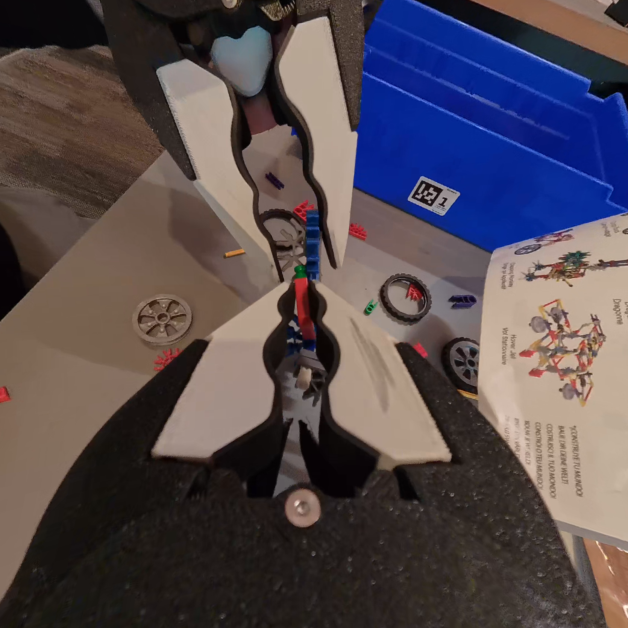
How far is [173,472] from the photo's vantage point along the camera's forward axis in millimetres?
59

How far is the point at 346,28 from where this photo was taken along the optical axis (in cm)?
12.0

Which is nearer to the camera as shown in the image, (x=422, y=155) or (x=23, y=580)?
(x=23, y=580)

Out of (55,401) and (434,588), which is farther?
(55,401)

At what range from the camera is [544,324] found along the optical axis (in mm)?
154

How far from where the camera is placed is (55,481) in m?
0.16

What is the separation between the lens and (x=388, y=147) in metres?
0.28

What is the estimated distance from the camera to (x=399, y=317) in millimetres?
257

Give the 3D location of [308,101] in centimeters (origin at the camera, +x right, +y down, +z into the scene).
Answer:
(-0.3, -8.9, 12.7)

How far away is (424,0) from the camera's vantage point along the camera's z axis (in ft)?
1.82

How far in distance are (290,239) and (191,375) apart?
207 millimetres

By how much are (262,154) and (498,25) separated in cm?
56.2

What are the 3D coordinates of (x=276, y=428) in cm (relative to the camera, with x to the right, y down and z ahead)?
(-0.9, 2.7, 7.2)

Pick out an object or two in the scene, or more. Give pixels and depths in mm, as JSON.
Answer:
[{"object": "blue bin", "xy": [490, 140], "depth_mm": 239}, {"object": "black tyre", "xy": [405, 303], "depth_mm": 271}]

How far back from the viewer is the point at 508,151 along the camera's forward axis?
0.24m

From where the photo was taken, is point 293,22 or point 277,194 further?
point 277,194

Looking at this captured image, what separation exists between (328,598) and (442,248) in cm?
32.3

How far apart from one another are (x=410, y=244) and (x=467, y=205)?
0.06m
